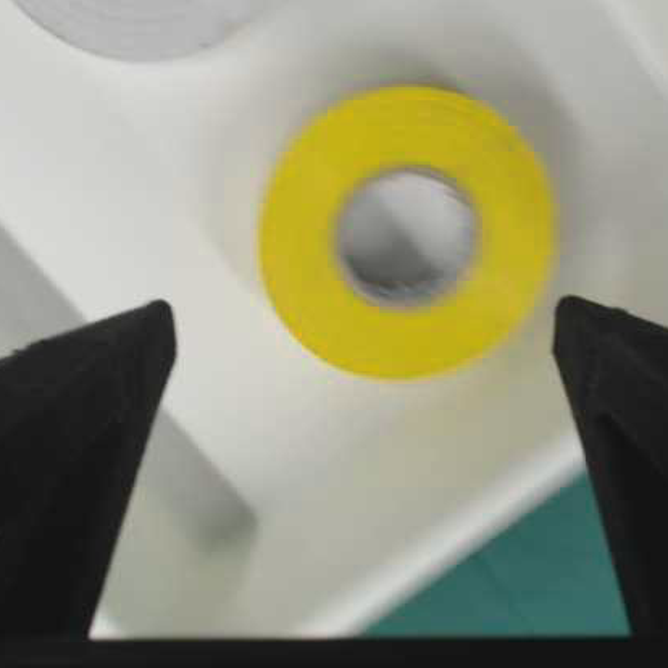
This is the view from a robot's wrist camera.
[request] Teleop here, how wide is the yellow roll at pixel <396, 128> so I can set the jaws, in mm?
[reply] 73 mm
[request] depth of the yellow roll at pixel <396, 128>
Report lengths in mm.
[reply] 253 mm
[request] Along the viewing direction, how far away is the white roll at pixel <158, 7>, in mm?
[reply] 242 mm
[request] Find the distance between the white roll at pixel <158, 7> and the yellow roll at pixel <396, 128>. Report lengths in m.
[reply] 0.062 m
